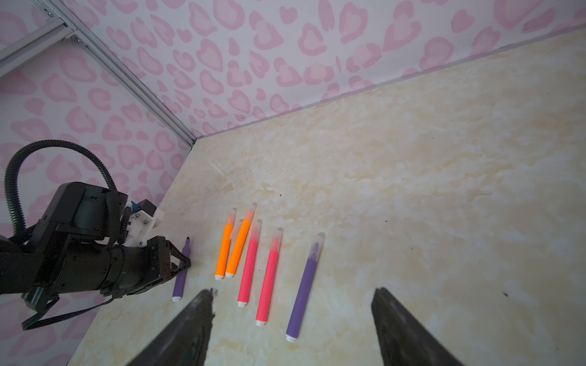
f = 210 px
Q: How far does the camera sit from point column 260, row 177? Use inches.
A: Around 18.7 in
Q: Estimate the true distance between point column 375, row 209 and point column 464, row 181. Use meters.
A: Around 0.120 m
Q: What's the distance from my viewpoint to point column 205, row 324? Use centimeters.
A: Around 8.6 cm
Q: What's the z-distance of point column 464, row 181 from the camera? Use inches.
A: Around 11.0 in
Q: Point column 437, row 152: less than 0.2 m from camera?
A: No
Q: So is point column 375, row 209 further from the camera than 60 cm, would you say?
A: No
